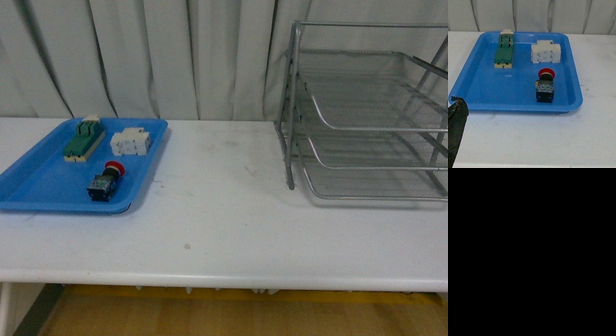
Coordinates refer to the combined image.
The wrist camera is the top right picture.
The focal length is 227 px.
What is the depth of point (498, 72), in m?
0.56
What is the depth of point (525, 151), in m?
0.38
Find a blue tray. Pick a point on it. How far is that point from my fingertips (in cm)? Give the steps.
Where the fingertips would meet: at (554, 102), depth ≈ 10.2 cm
Blue tray: at (484, 86), depth ≈ 51.4 cm
Forward = object depth - fingertip depth = 51.4 - 10.2 = 41.2 cm
Right of the fingertips ≈ -12.3 cm
Down from the fingertips ≈ 5.0 cm
Total distance = √(forward² + right² + down²) = √(41.2² + (-12.3)² + 5.0²) = 43.3 cm
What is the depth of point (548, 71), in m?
0.51
